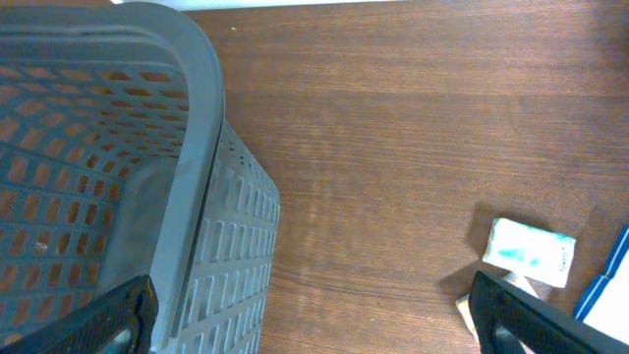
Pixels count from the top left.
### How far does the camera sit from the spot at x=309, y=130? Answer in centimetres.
45.1 centimetres

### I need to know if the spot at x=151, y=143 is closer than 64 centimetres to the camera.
yep

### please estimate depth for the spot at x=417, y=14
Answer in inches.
18.1 inches

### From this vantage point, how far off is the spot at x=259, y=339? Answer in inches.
15.6 inches

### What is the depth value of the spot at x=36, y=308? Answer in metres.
0.318 metres

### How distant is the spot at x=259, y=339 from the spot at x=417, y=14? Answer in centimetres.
49.4 centimetres

